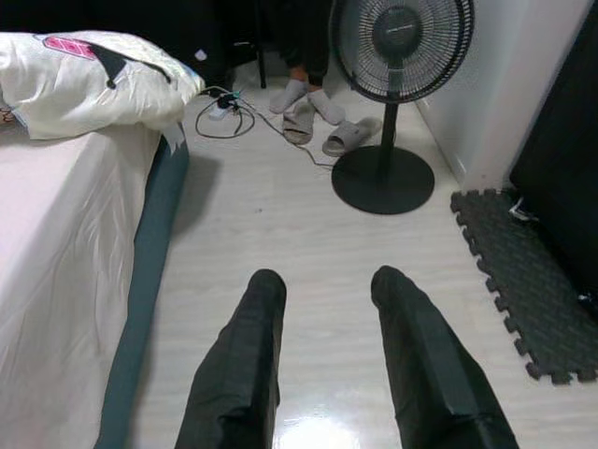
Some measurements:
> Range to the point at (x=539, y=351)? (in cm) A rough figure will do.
83 centimeters.
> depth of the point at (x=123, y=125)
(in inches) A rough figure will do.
32 inches.
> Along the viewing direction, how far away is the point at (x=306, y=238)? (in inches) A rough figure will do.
43 inches.
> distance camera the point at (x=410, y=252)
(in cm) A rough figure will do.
105 centimeters.
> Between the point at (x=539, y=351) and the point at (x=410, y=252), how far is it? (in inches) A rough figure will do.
15 inches.
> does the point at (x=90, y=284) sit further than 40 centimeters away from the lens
Yes.
